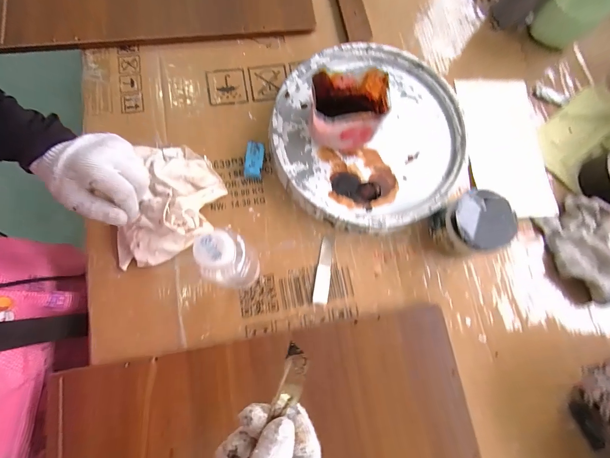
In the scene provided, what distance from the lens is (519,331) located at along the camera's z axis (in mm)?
440

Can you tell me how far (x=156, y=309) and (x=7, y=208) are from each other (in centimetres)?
66.1

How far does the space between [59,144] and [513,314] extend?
61.0cm

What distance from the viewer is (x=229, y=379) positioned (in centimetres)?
39.6

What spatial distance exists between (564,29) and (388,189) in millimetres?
393

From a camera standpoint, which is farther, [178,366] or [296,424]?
[178,366]

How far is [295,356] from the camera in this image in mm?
220

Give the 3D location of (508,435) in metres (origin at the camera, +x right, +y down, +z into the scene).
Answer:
(0.262, 0.267, 0.406)

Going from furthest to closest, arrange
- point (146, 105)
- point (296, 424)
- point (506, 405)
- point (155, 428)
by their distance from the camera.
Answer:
point (146, 105) > point (506, 405) > point (155, 428) > point (296, 424)

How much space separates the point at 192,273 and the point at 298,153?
0.23 m

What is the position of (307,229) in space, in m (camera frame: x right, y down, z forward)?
(0.004, 0.001, 0.459)

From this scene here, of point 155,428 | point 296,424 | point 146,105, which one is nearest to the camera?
point 296,424

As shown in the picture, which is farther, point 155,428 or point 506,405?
point 506,405

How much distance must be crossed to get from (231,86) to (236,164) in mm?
129

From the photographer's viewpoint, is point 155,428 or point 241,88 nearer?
point 155,428

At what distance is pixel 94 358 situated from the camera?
38.3 cm

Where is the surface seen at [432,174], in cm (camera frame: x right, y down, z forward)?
(18.5, -8.0, 45.9)

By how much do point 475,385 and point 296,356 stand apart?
1.047 feet

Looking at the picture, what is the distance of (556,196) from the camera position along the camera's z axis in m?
0.48

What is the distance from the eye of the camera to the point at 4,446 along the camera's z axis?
0.33 meters

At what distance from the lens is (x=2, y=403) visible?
324mm

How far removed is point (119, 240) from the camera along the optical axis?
41.3 cm

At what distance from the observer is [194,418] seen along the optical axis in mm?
382
